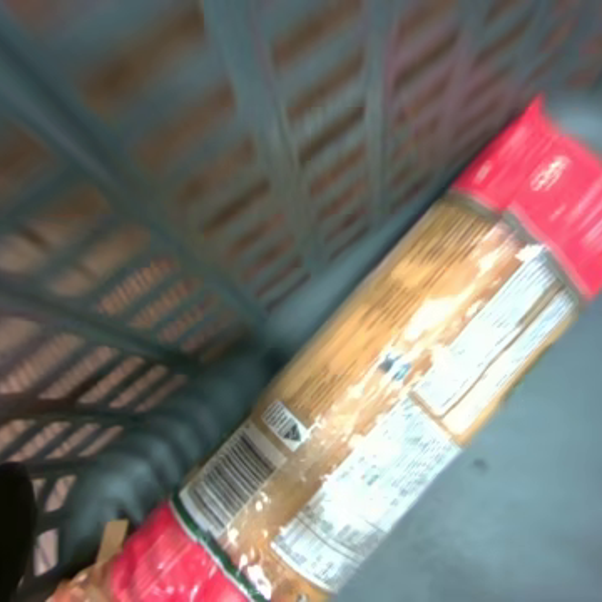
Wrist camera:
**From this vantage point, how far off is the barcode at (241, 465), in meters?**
0.223m

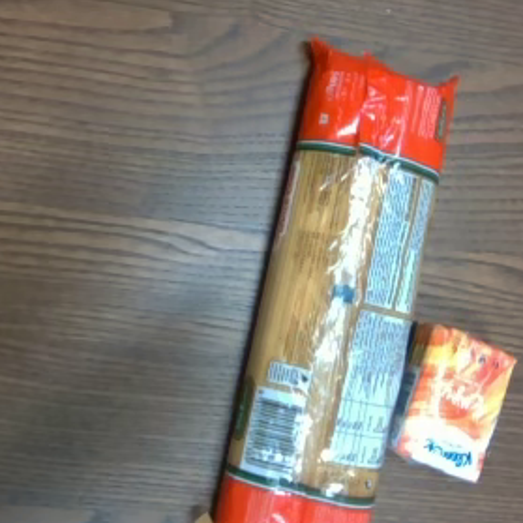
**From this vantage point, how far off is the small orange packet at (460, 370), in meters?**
0.333m

